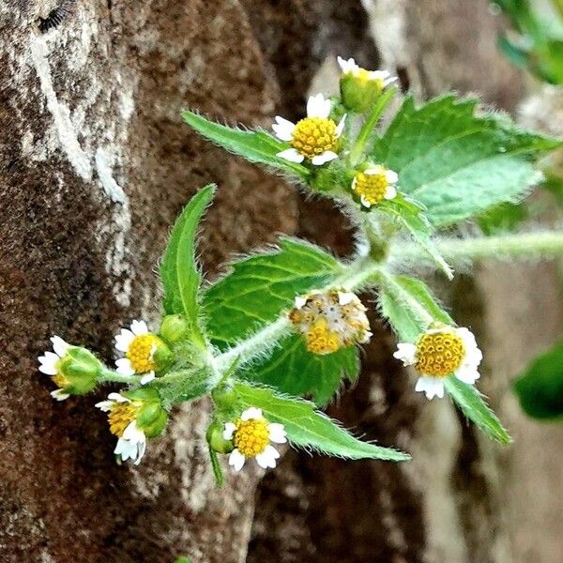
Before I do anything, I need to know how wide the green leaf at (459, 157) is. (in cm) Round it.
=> My estimate is 1 cm.
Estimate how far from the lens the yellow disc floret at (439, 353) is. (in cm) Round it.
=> The depth is 9 cm.
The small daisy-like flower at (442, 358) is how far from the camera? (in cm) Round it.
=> Roughly 9 cm.
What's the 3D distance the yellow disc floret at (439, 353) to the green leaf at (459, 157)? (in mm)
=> Close to 25 mm.
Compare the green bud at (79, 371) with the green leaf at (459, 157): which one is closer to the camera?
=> Going with the green bud.
